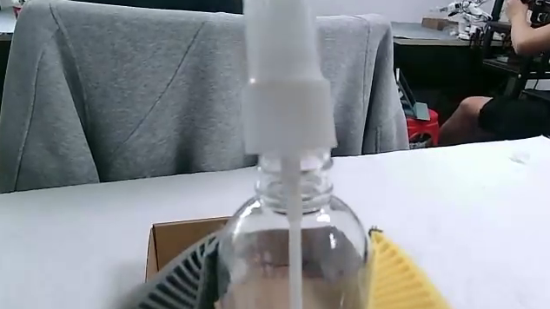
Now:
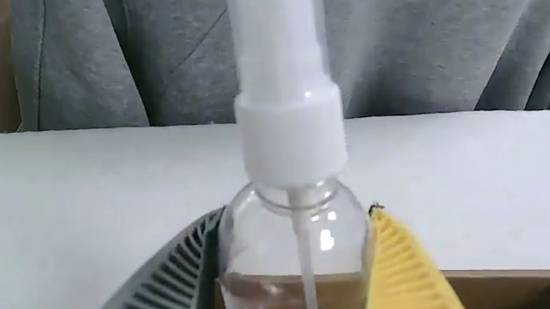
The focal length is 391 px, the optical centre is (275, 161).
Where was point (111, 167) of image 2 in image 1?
[81, 209]
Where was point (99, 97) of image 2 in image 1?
[66, 168]
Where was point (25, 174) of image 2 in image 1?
[18, 217]
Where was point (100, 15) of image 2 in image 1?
[71, 111]
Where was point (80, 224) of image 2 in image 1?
[64, 240]
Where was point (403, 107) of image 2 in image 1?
hidden
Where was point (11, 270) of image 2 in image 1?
[21, 267]
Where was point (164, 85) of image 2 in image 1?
[114, 156]
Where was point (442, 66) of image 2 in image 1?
hidden
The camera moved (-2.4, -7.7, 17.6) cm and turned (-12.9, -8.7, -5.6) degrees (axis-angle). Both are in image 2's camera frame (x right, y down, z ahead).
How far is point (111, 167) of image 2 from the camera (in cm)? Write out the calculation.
In image 1: (81, 209)
Lens distortion: small
With the camera's turn undone = (81, 209) rotated by (12.9, 8.7, 5.6) degrees = (151, 105)
Parallax in y = 105 - 167 = -62 px
Pixels from centre = 105 - 161 = -56 px
Depth = (focal length * move down - pixels from centre * move ahead) / parallax = (391 * (-7.7) - (-56) * 17.6) / (-62) = (-3010.7 - (-985.6)) / (-62) = -2025.1 / (-62) = 32.7 cm
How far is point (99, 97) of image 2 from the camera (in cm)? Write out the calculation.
In image 1: (66, 168)
Lens distortion: small
With the camera's turn undone = (66, 168) rotated by (12.9, 8.7, 5.6) degrees = (137, 64)
Parallax in x = 137 - 99 = 38 px
Pixels from centre = 137 - 275 = -138 px
Depth = (focal length * move right - pixels from centre * move ahead) / parallax = (391 * (-2.4) - (-138) * 17.6) / 38 = (-938.4 - (-2428.8)) / 38 = 1490.4 / 38 = 39.2 cm
